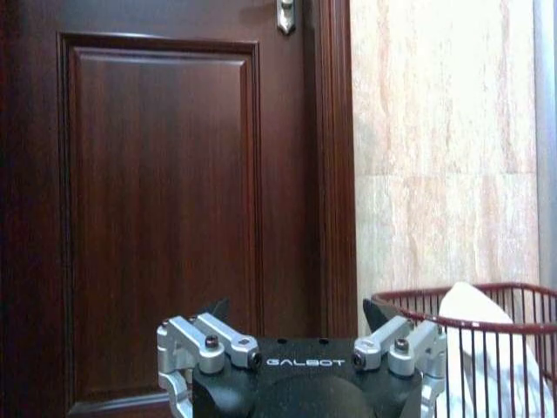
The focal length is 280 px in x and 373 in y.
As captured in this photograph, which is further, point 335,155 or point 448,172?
point 448,172

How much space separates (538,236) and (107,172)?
40.30 inches

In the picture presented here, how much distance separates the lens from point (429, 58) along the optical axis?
65.4 centimetres

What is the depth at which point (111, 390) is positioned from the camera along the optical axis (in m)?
0.640

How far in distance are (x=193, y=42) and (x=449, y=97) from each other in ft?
2.001

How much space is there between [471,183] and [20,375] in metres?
1.053

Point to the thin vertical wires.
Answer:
(474, 335)

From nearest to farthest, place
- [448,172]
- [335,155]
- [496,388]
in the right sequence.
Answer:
[496,388] < [335,155] < [448,172]

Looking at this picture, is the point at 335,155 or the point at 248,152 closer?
the point at 335,155

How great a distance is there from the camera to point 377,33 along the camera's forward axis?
63.6cm

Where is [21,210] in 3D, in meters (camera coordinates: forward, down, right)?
(0.605, -0.005, -0.557)

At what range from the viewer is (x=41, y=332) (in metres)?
0.613

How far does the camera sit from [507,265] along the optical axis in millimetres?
673

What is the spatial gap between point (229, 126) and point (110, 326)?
1.433 feet

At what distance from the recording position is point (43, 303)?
2.011 feet

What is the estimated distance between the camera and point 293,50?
70.3 cm

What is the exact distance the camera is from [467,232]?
659mm

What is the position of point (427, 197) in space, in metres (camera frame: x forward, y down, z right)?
(0.645, -0.028, 0.335)
